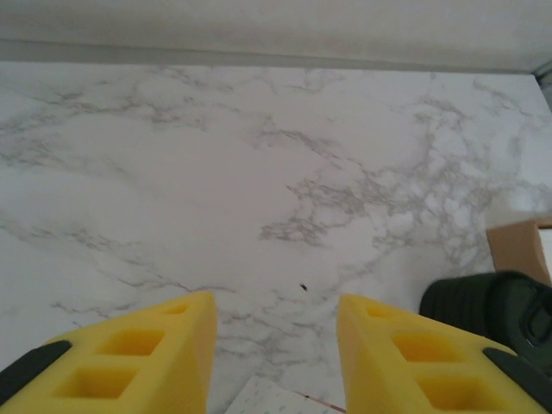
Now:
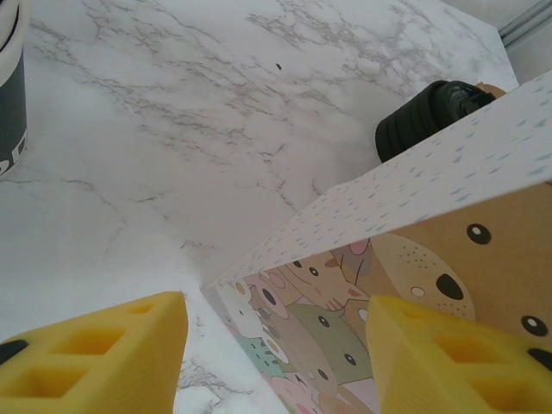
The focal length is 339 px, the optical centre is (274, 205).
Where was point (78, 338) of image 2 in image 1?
on the gripper
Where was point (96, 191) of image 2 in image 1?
out of view
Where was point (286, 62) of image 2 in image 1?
[311, 275]
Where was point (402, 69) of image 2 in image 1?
[437, 204]
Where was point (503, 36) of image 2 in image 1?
[539, 79]
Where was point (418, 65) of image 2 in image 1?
[454, 185]
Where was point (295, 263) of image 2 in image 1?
out of view
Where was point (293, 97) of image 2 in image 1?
[325, 322]
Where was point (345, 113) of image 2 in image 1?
hidden
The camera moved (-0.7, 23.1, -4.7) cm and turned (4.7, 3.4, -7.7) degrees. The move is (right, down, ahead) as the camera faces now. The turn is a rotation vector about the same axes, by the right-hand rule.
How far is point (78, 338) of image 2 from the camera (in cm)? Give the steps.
Same point in image 1: it moves with the camera, so can't triangulate
Depth ~ 6.9 cm
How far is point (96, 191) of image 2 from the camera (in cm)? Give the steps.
Same point in image 1: out of view, so can't triangulate
Depth ~ 21.6 cm
